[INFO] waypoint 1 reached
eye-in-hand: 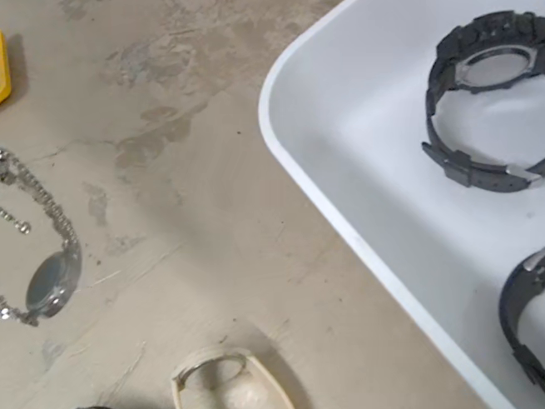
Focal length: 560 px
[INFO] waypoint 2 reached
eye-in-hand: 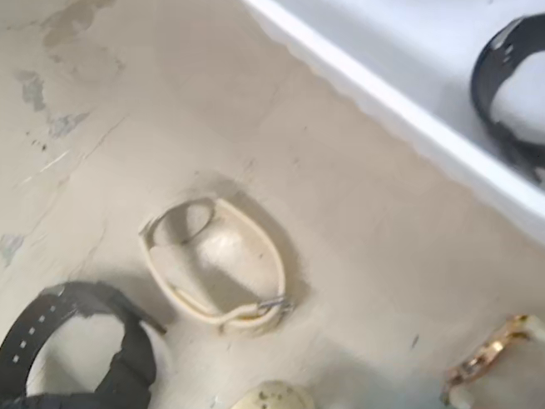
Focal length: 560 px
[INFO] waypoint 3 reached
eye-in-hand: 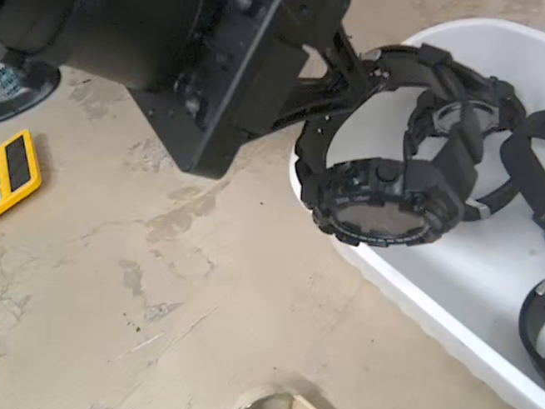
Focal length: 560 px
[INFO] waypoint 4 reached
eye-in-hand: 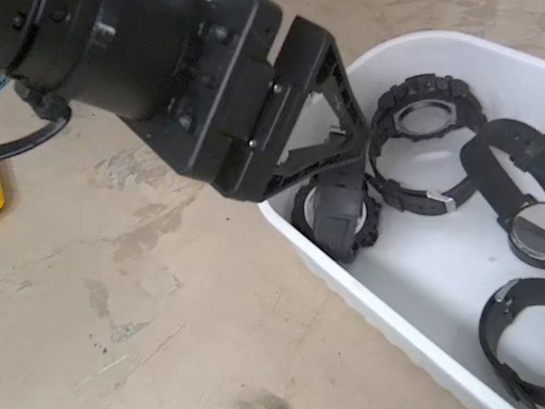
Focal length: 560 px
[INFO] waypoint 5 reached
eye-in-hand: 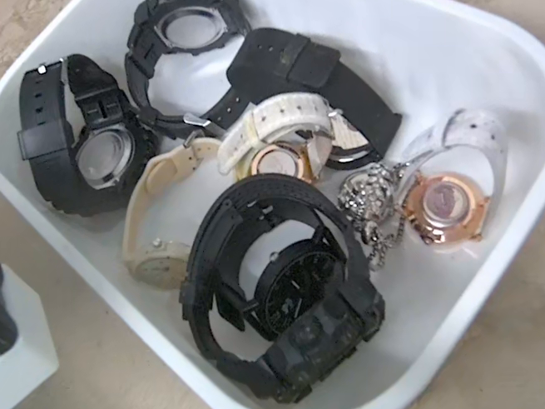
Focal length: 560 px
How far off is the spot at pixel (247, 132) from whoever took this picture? about 23.8 centimetres
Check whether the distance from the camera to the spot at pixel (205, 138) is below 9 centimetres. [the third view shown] no
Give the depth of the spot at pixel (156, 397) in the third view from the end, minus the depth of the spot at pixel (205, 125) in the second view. 5.0 centimetres
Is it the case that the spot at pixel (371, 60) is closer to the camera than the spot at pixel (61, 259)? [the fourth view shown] yes
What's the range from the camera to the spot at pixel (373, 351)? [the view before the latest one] about 31.7 centimetres
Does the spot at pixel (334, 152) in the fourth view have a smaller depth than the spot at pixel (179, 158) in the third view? no
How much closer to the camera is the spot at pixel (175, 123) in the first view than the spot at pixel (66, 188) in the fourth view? 9.4 centimetres
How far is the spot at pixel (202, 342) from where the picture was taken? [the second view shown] about 25.3 centimetres
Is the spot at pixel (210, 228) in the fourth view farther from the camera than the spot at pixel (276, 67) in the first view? yes
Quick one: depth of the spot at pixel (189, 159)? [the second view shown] about 28.7 centimetres
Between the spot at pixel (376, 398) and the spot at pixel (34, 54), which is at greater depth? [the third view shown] the spot at pixel (376, 398)
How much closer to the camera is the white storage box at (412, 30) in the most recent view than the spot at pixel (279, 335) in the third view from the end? 9.9 centimetres
